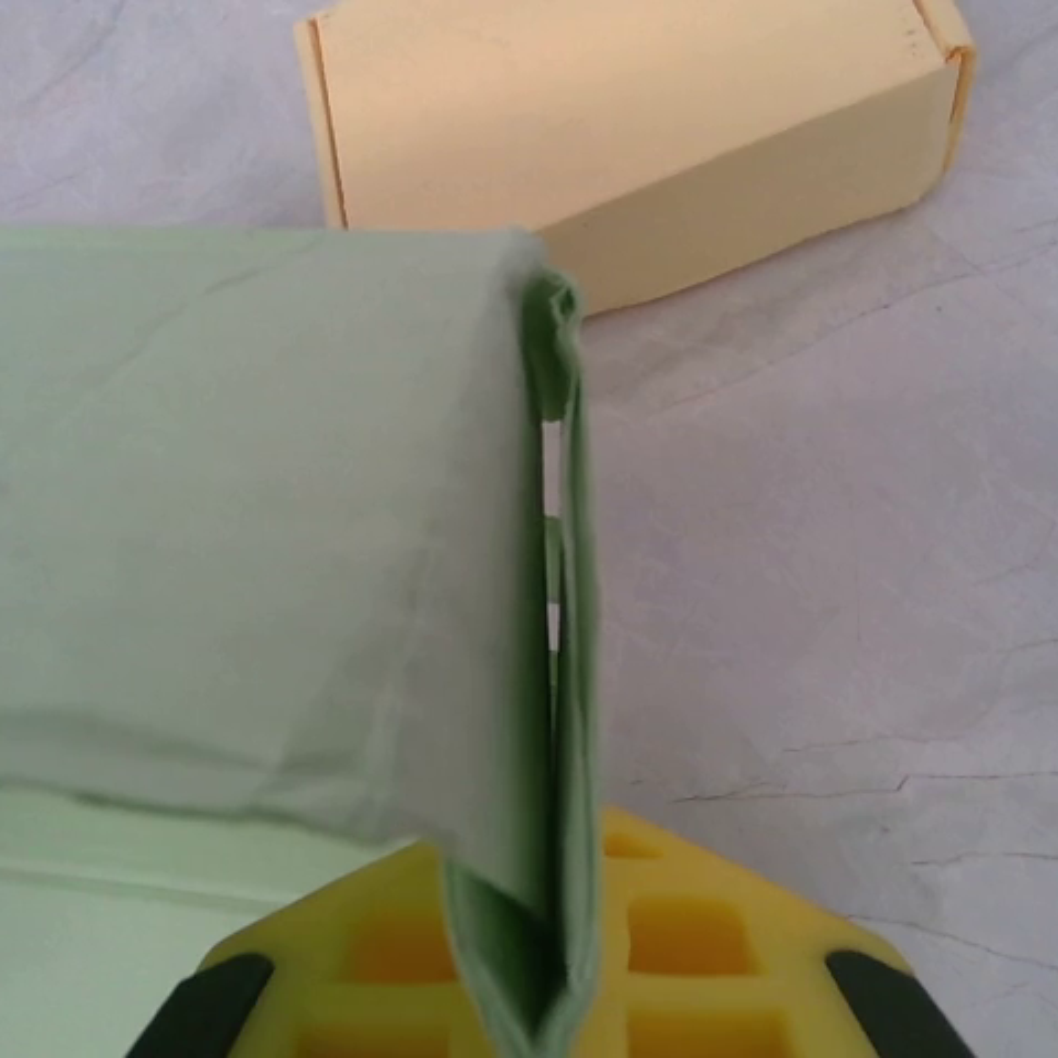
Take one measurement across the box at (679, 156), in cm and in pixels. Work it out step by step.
Actual span ≈ 15.9 cm
Edge pixels: (318, 156), (953, 156)
Span in pixels = 953 - 318 = 635 px
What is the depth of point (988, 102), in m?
0.220
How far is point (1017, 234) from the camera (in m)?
0.209
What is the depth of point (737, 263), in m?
0.224
